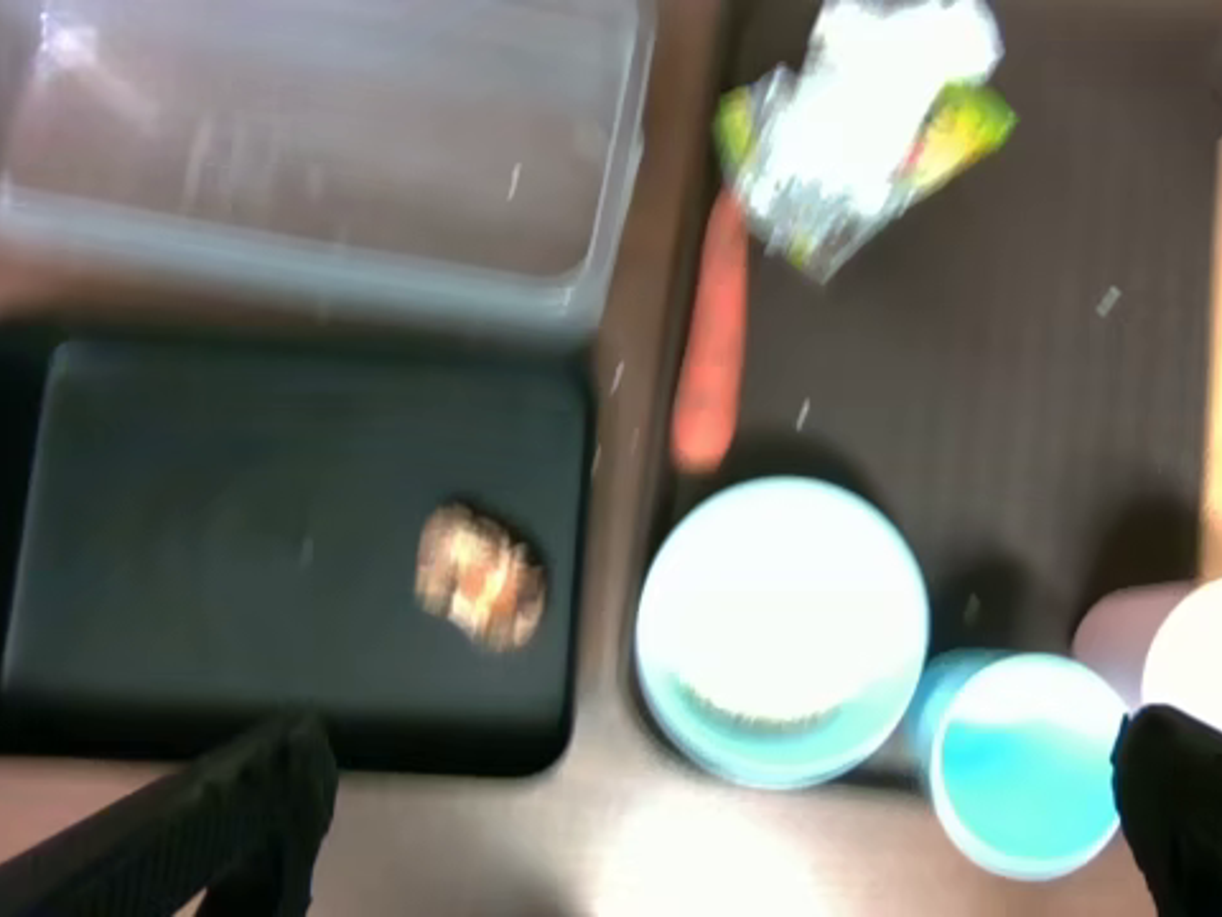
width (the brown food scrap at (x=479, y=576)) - 6 centimeters.
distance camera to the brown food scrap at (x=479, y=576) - 36 centimeters.
